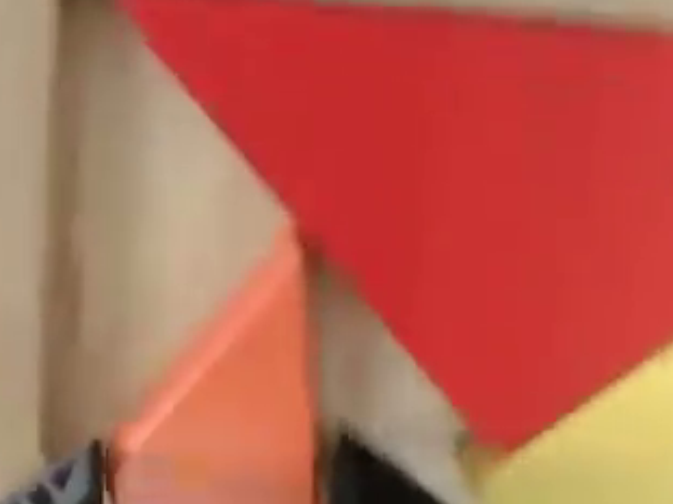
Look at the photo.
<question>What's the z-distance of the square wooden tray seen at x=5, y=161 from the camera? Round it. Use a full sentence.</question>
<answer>The estimated depth of the square wooden tray seen at x=5, y=161 from the camera is 4 inches.</answer>
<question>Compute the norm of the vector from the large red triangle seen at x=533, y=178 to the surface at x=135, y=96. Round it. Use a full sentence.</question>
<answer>The segment joining the large red triangle seen at x=533, y=178 and the surface at x=135, y=96 has a length of 2 inches.</answer>
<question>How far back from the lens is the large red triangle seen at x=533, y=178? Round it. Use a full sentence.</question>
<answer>From where the picture was taken, the large red triangle seen at x=533, y=178 is about 5 inches away.</answer>
